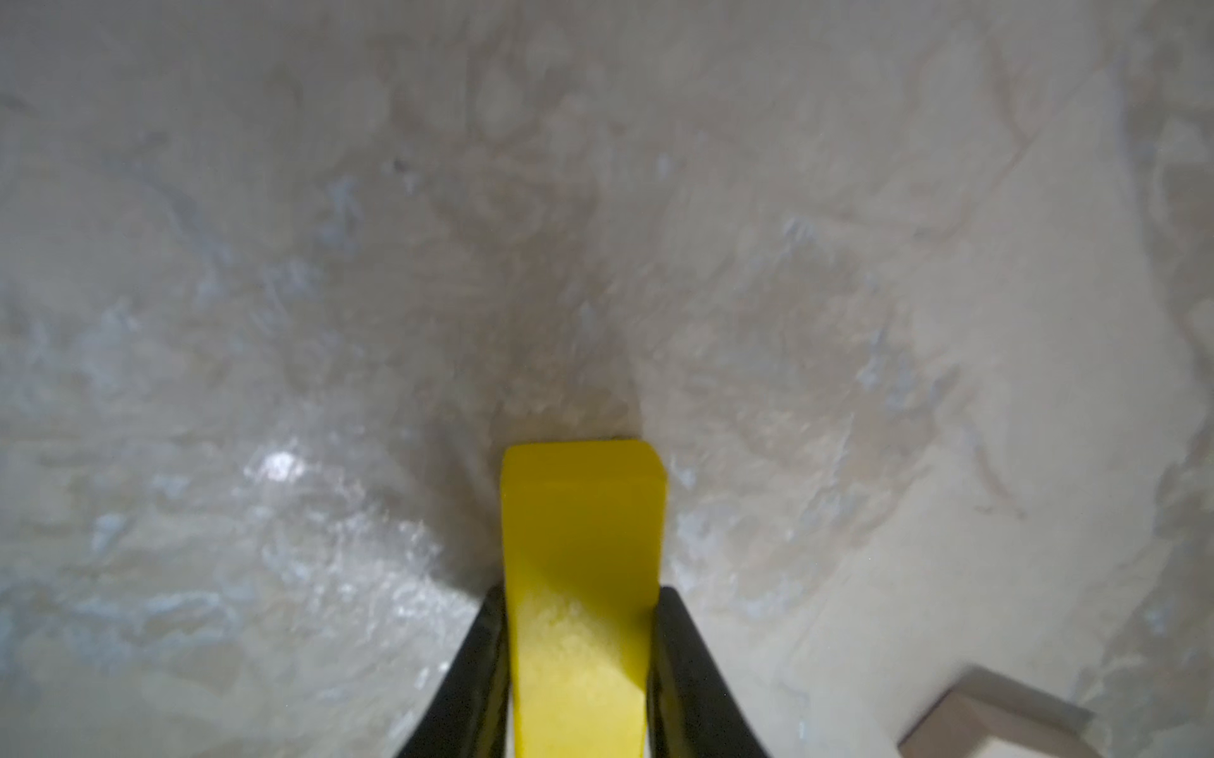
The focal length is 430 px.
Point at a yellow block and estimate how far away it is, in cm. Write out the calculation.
Position in the image: (583, 493)
Edges: (506, 599), (656, 599)
Span in pixels = 656 - 506 = 150 px
Physical span ~ 2.7 cm
Depth = focal length * physical span / span in pixels = 430 * 2.7 / 150 = 7.7 cm
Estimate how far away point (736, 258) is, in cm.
7.9
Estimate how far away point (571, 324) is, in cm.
7.8
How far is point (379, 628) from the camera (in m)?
0.09
